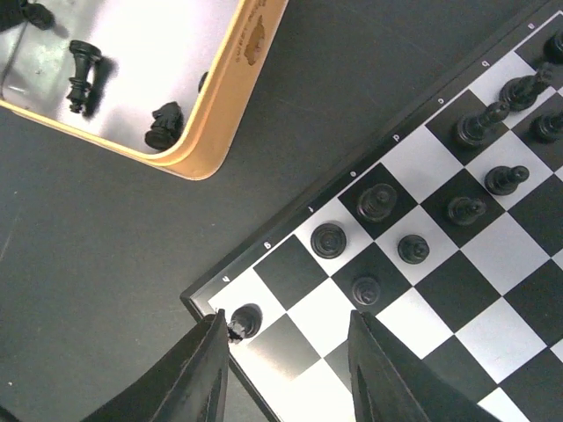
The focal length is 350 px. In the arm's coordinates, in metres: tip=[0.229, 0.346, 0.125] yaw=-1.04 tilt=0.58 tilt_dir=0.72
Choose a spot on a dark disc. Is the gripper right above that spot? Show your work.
Dark disc: at (327, 237)
Where the gripper would land: (308, 292)
Error right in the image: about 0.011 m
Error up in the image: about 0.029 m
Image right, in the arm's axes = (cos(yaw), sin(yaw)) = (cos(-1.04), sin(-1.04)) = (0.506, -0.862)
Image up, in the arm's axes = (-sin(yaw), cos(yaw)) = (0.862, 0.506)
Move = error right * image right + error up * image up = 0.011 * (0.506, -0.862) + 0.029 * (0.862, 0.506) = (0.031, 0.005) m
Goal = tip + move = (0.229, 0.346) + (0.031, 0.005) = (0.260, 0.351) m
Length of the move = sqrt(0.031^2 + 0.005^2) = 0.031 m
Lined up (within 0.02 m)? 0.031 >= 0.02, so no
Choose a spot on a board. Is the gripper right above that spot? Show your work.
Board: at (476, 309)
Where the gripper would land: (308, 292)
Error right in the image: about 0.088 m
Error up in the image: about -0.009 m
Image right, in the arm's axes = (cos(yaw), sin(yaw)) = (cos(-1.04), sin(-1.04)) = (0.506, -0.862)
Image up, in the arm's axes = (-sin(yaw), cos(yaw)) = (0.862, 0.506)
Move = error right * image right + error up * image up = 0.088 * (0.506, -0.862) + (-0.009) * (0.862, 0.506) = (0.037, -0.080) m
Goal = tip + move = (0.229, 0.346) + (0.037, -0.080) = (0.266, 0.266) m
Length of the move = sqrt(0.037^2 + (-0.080)^2) = 0.088 m
Lined up (within 0.02 m)? 0.088 >= 0.02, so no
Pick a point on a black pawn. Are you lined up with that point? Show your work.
Black pawn: at (503, 179)
Where the gripper would land: (308, 292)
Error right in the image: about 0.101 m
Error up in the image: about 0.058 m
Image right, in the arm's axes = (cos(yaw), sin(yaw)) = (cos(-1.04), sin(-1.04)) = (0.506, -0.862)
Image up, in the arm's axes = (-sin(yaw), cos(yaw)) = (0.862, 0.506)
Move = error right * image right + error up * image up = 0.101 * (0.506, -0.862) + 0.058 * (0.862, 0.506) = (0.101, -0.058) m
Goal = tip + move = (0.229, 0.346) + (0.101, -0.058) = (0.330, 0.288) m
Length of the move = sqrt(0.101^2 + (-0.058)^2) = 0.116 m
Lined up (within 0.02 m)? 0.116 >= 0.02, so no
